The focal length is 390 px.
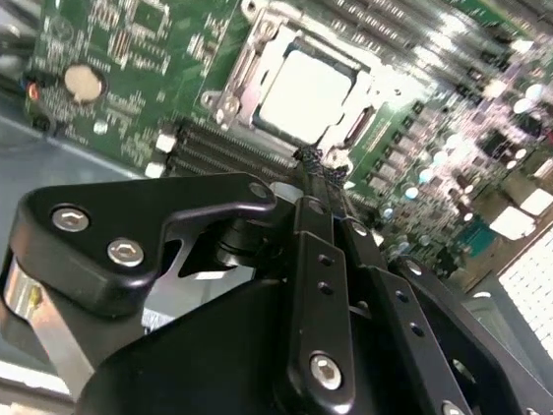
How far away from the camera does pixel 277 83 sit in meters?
0.214

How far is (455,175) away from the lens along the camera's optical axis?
250 mm

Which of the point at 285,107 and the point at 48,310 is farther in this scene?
the point at 285,107

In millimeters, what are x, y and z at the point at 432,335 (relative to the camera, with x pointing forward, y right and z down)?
(84, 34, 28)

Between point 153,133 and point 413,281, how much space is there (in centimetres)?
18.6

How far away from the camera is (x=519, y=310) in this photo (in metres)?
0.226

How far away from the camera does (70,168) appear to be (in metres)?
0.226

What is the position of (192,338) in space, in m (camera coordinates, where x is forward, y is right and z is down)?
(0.066, -0.014, 0.022)

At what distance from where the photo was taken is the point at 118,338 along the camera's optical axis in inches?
2.70

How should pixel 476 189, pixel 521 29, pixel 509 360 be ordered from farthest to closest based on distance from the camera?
pixel 476 189 > pixel 521 29 > pixel 509 360

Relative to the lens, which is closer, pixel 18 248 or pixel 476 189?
pixel 18 248

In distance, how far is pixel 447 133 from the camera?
9.15 inches

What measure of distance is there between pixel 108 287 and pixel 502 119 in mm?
241

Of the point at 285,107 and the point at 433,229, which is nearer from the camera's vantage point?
the point at 285,107

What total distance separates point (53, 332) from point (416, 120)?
0.213 m

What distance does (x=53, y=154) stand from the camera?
0.228m

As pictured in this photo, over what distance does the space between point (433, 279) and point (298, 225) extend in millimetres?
45

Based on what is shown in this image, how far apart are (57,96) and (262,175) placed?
0.424ft

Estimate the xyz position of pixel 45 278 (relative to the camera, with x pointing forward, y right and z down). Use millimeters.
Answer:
(71, -42, 13)

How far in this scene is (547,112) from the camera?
223mm

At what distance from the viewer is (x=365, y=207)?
26.2 cm

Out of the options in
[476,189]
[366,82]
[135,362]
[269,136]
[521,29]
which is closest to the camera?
[135,362]

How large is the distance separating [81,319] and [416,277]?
8.6 centimetres
